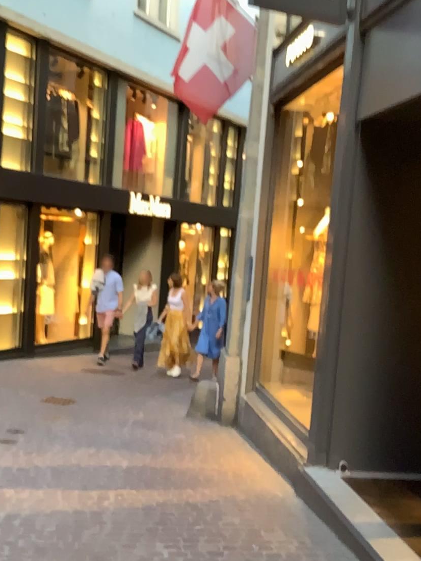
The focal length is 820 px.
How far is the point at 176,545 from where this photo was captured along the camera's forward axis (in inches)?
161

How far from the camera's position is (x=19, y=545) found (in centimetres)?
395

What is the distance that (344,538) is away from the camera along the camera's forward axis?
4.34 m

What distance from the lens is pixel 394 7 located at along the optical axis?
4.60 meters
